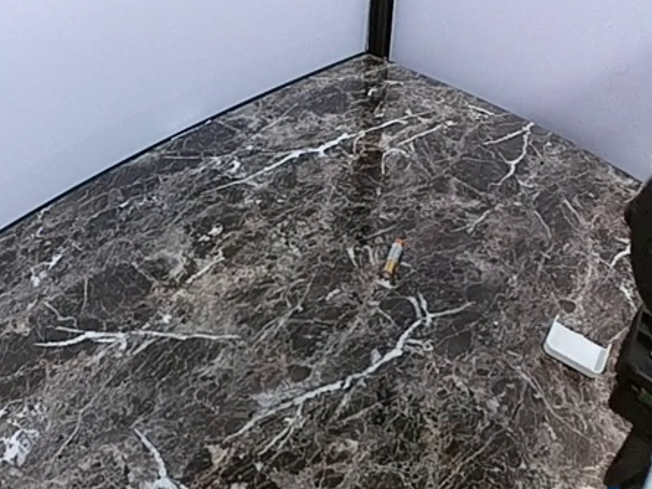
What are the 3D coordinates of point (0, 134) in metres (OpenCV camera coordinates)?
(-0.334, -0.121, 0.440)

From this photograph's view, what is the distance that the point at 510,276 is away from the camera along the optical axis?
440 millimetres

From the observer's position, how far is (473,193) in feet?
1.730

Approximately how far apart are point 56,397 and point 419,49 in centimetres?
75.8

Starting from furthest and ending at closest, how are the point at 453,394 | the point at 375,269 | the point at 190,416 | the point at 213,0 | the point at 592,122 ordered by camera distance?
the point at 592,122 > the point at 213,0 > the point at 375,269 > the point at 453,394 > the point at 190,416

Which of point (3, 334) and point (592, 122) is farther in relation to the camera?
point (592, 122)

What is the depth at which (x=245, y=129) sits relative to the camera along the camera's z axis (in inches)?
23.55

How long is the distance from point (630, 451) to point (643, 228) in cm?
14.3

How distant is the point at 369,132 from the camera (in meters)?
0.604

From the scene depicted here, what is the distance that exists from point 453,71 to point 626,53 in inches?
11.63

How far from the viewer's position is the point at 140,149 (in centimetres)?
59.4

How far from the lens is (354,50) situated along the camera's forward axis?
83.1cm

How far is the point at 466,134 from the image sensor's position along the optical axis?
24.24 inches

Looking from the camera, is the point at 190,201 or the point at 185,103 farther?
the point at 185,103

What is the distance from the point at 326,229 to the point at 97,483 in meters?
0.297

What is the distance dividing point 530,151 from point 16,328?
602 mm

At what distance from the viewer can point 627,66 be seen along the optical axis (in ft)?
1.924

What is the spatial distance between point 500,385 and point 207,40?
51.7cm

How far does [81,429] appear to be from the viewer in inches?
12.18

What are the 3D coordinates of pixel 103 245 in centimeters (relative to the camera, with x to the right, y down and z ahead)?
(-21.0, 0.0, 44.5)

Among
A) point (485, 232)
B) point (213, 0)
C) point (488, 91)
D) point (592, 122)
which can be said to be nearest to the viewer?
point (485, 232)

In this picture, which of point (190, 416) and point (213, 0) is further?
point (213, 0)

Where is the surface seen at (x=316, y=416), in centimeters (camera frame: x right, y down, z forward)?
(-0.5, 11.8, 33.3)
